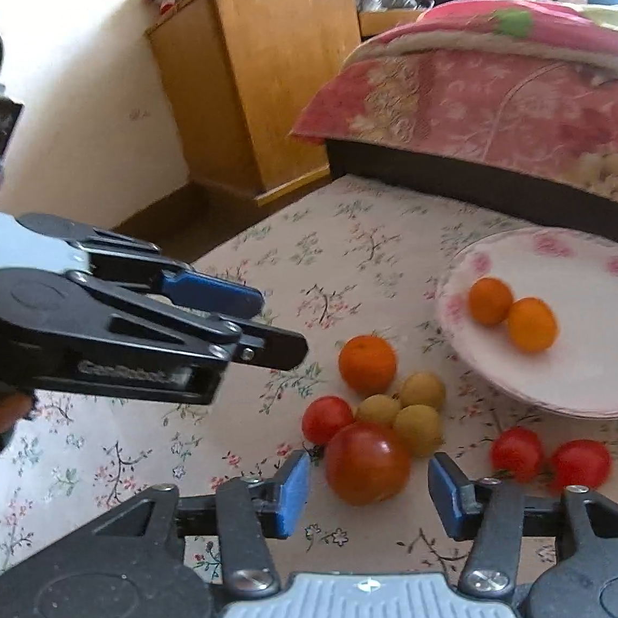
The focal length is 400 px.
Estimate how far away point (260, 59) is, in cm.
62.1
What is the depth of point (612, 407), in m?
0.193
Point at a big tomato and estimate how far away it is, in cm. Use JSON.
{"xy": [368, 462], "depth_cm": 12.8}
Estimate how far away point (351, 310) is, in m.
0.306
